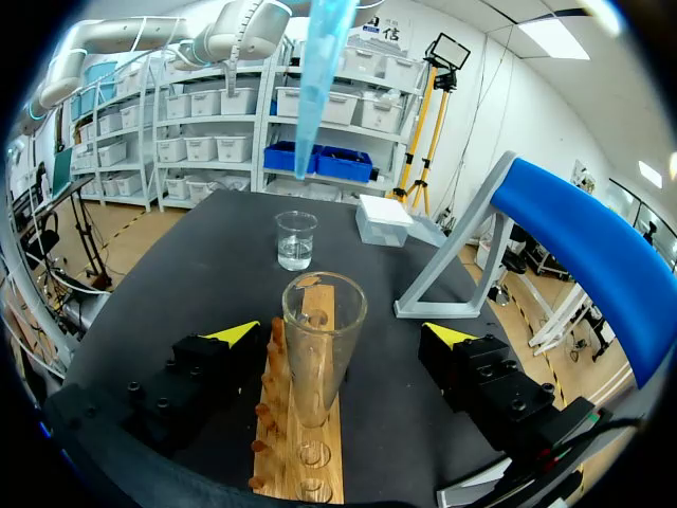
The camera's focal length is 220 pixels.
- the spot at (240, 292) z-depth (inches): 12.0
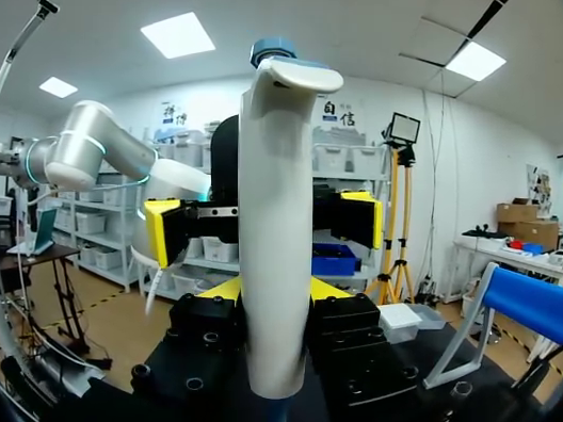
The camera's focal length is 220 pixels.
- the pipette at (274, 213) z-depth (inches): 2.7
